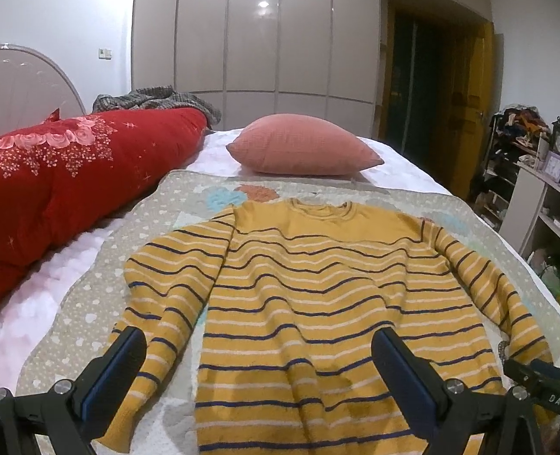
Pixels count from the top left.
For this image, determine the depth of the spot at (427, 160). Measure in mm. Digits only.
2997
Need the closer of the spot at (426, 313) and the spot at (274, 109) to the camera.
spot at (426, 313)
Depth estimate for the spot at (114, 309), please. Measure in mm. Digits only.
270
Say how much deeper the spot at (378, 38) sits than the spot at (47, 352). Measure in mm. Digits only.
1563
